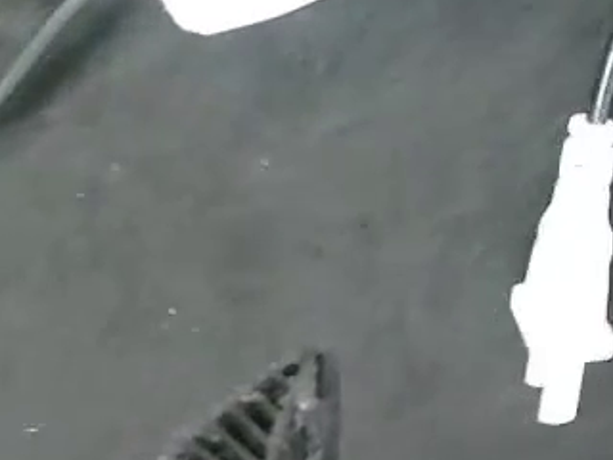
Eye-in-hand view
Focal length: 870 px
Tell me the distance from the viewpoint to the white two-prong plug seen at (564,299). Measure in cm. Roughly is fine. 15 centimetres
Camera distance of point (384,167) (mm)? 154 millimetres
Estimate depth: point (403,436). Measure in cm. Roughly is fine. 18 centimetres
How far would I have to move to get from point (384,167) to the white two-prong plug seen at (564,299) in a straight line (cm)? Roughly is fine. 4 centimetres
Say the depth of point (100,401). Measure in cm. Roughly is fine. 19 centimetres
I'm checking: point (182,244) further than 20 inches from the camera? No
